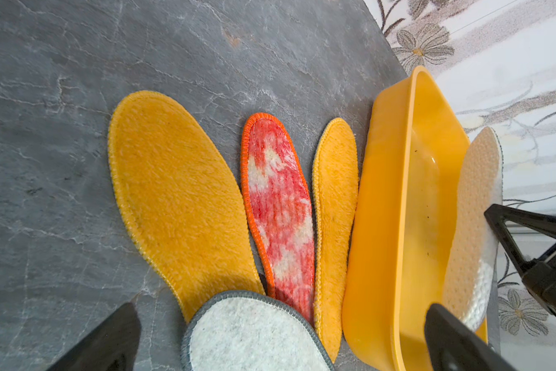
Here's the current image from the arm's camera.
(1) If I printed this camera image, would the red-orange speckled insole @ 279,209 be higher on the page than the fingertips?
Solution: Yes.
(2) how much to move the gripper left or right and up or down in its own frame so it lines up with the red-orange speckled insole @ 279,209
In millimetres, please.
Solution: Left 5 mm, down 57 mm.
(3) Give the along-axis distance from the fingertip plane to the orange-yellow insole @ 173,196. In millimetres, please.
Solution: 92 mm.
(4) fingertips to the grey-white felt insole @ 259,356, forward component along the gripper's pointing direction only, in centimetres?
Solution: 5.2 cm.
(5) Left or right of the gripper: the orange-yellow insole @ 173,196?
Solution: Left.
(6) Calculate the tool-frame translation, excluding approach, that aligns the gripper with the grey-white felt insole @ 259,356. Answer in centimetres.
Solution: Left 1.7 cm, down 11.1 cm.
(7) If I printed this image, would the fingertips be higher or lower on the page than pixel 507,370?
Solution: Higher.
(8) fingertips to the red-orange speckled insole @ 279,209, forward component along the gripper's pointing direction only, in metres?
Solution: 0.137 m.
